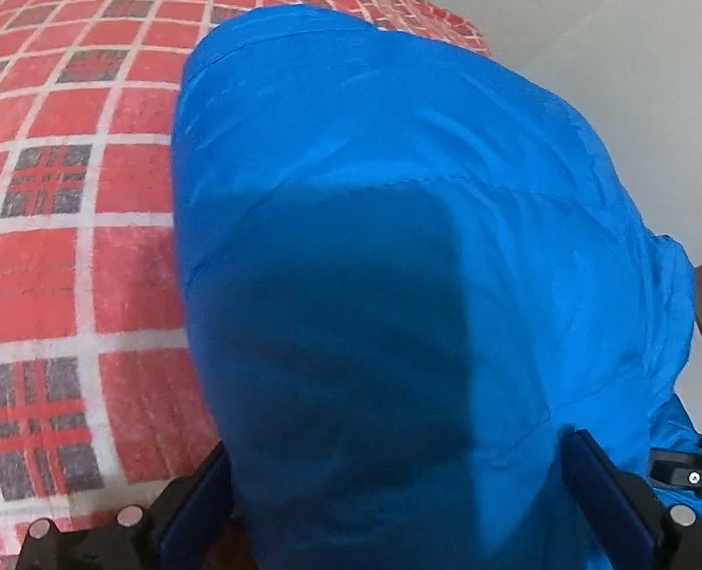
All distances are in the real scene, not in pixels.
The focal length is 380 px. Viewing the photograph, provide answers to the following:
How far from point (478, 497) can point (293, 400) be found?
0.047 metres

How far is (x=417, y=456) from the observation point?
0.237 feet

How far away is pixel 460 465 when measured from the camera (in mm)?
73

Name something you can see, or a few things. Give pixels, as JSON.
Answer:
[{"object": "plain white wall", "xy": [681, 52]}, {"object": "wide bed", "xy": [53, 188]}]

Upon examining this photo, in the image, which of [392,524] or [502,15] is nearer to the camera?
[392,524]

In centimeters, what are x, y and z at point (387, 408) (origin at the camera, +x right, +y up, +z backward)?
(0.7, -2.5, -7.5)

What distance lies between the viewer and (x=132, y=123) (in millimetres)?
154

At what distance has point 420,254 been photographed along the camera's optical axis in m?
0.087

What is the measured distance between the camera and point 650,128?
2.713 feet

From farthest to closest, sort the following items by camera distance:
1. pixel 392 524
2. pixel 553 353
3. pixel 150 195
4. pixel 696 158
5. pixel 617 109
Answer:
pixel 617 109 → pixel 696 158 → pixel 150 195 → pixel 553 353 → pixel 392 524

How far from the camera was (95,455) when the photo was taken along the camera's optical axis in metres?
0.085

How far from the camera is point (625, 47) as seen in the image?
836 millimetres

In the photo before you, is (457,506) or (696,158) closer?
(457,506)

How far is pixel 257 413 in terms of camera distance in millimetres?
81

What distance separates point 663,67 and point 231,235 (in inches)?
54.00

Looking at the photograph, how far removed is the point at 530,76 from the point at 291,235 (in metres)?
1.514

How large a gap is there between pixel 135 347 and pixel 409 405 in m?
0.090

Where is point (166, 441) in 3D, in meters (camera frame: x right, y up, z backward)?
(-0.058, -0.045, -0.098)
